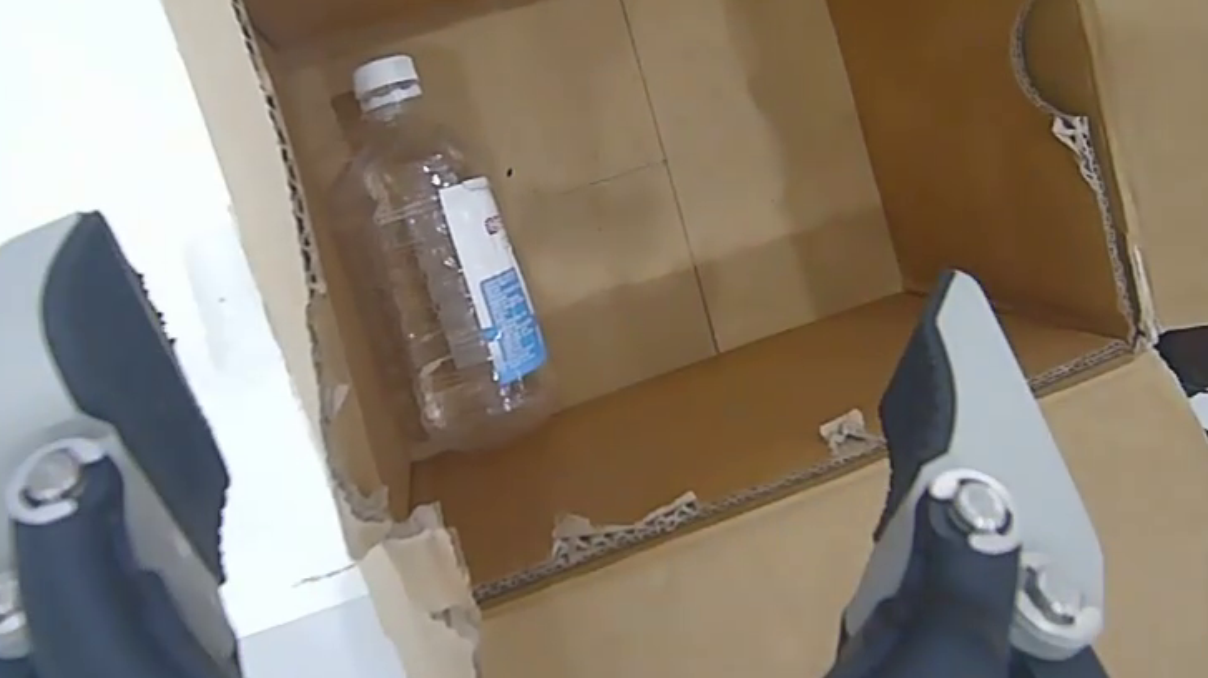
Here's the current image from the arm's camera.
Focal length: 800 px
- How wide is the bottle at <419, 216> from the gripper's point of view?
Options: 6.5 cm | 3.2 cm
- 6.5 cm
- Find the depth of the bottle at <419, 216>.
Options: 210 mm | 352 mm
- 352 mm
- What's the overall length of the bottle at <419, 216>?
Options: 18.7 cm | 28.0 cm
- 18.7 cm
